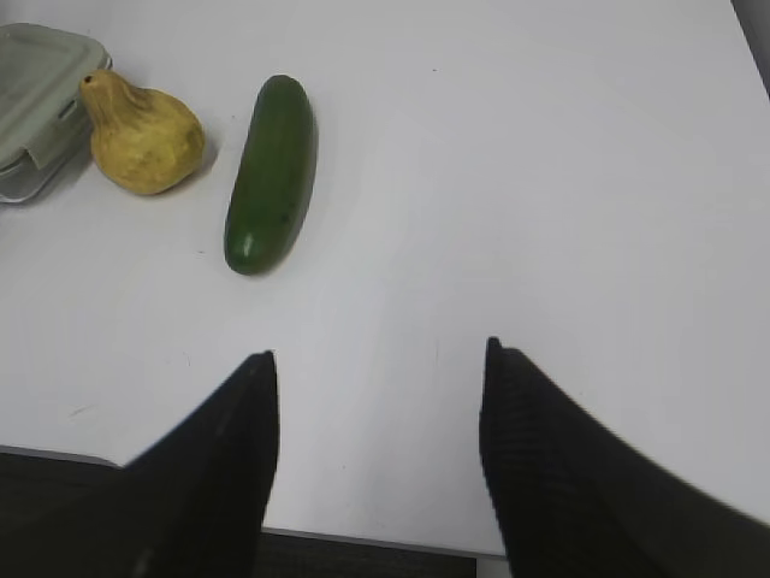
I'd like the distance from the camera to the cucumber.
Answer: Around 40.2 cm.
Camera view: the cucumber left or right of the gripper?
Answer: Left.
